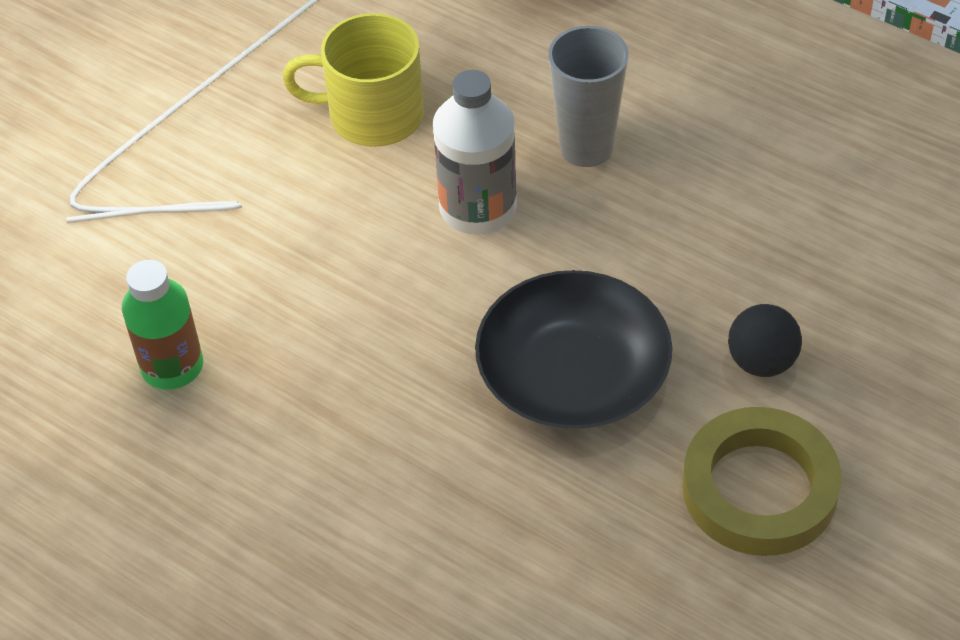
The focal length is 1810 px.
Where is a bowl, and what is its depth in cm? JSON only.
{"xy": [573, 349], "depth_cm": 143.2}
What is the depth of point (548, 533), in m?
1.335
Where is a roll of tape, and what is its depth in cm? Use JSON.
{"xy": [751, 526], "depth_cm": 130.6}
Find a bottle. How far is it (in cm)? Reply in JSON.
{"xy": [161, 327], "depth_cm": 136.4}
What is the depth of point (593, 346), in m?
1.433
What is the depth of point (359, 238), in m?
1.515
